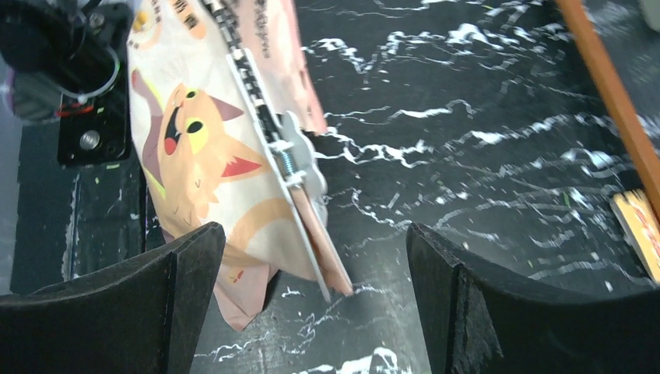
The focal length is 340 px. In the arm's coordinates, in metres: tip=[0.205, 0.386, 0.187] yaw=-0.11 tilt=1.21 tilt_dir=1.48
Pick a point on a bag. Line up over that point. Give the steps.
Bag: at (214, 179)
Spot straight below the gripper: (316, 242)
Gap right in the picture ≈ -0.067 m
Gap up in the picture ≈ 0.045 m
Picture right, in the arm's axes = (cos(yaw), sin(yaw)) = (cos(-0.11), sin(-0.11)) = (0.994, -0.110)
Picture up, in the arm's axes = (-sin(yaw), cos(yaw)) = (0.110, 0.994)
Move = gap right × picture right + gap up × picture up = -0.067 × (0.994, -0.110) + 0.045 × (0.110, 0.994) = (-0.062, 0.052) m
Target = tip + move = (0.205, 0.386) + (-0.062, 0.052) = (0.143, 0.438) m
Length of the move = √((-0.062)² + 0.052²) = 0.081 m
Lined up to begin with (within 0.02 m)? 0.081 ≥ 0.02, so no
